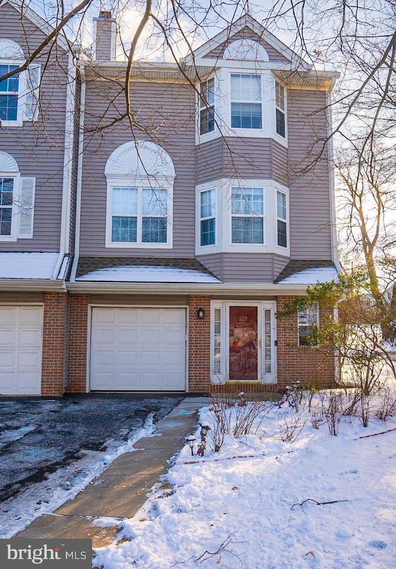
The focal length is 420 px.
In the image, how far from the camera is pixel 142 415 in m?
8.27

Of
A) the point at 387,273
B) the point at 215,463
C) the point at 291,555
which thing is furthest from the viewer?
the point at 387,273

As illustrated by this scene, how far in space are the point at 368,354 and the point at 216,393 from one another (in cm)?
339

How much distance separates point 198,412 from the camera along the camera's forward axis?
813cm

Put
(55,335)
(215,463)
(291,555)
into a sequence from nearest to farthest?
(291,555) → (215,463) → (55,335)

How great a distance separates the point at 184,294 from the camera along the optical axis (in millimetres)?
10508

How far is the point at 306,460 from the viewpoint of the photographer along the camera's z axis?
5.18 metres

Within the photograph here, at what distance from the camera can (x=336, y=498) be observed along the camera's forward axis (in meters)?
4.05

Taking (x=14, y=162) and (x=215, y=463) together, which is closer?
(x=215, y=463)

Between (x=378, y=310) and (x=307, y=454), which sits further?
(x=378, y=310)

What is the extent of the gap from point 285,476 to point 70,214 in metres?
8.11

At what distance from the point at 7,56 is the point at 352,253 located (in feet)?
51.3

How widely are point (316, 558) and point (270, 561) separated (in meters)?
0.33

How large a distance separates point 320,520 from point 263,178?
8.62 meters

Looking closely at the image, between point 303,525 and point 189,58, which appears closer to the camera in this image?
point 303,525

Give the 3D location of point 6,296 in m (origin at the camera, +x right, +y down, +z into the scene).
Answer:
(-4.65, 0.29, 10.27)

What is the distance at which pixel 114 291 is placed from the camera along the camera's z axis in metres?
10.3

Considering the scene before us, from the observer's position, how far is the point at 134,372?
35.2 ft

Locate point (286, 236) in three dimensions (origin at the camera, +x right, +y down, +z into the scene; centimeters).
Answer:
(234, -127, 1123)

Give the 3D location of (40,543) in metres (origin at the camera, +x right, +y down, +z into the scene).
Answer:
(-1.24, 2.03, 3.32)

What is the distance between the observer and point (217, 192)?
10766 millimetres

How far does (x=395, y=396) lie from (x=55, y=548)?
7.29 m

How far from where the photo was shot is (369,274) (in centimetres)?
824
